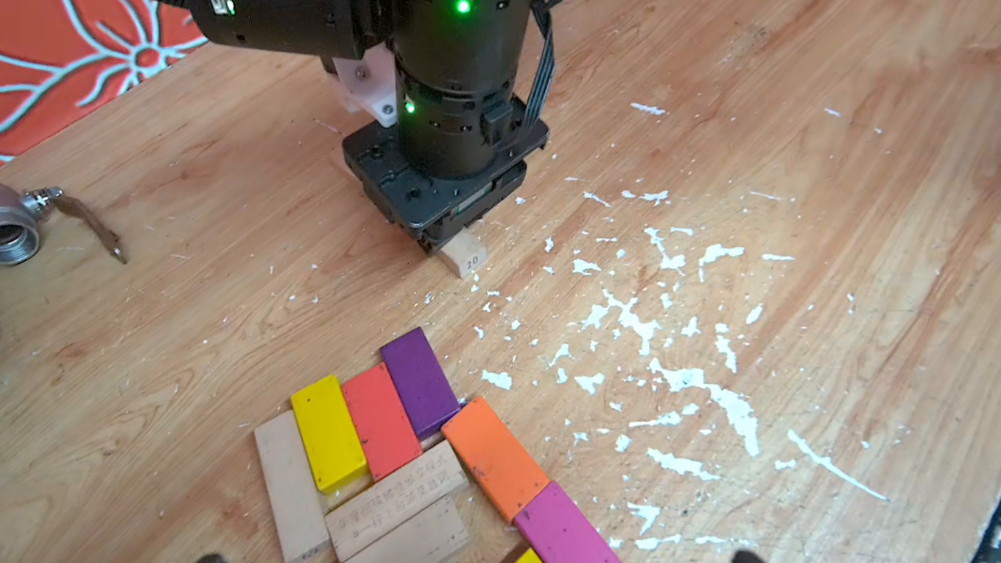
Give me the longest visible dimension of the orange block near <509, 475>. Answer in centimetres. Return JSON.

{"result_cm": 5.9}

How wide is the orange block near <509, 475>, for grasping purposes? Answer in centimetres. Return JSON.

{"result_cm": 3.0}

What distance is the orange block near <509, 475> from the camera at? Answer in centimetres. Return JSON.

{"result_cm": 26.5}

